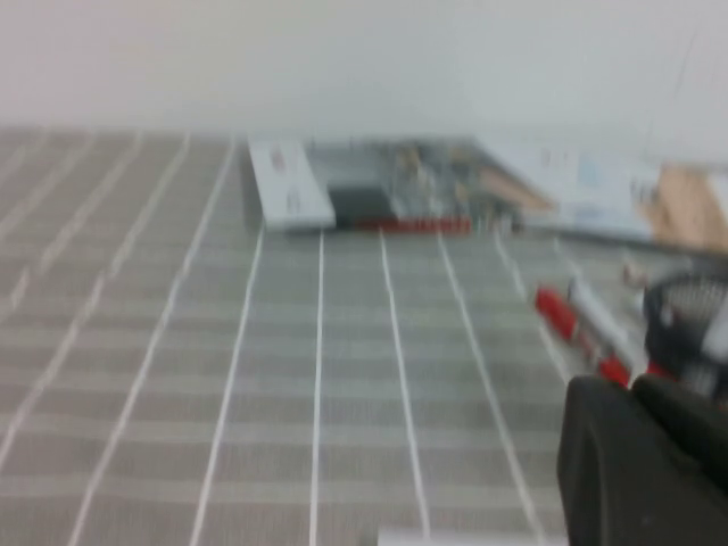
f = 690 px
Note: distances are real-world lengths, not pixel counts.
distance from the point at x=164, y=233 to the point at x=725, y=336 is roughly 15.2 inches
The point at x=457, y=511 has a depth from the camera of 12.0 inches.
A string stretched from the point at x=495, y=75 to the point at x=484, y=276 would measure 12.5 inches.
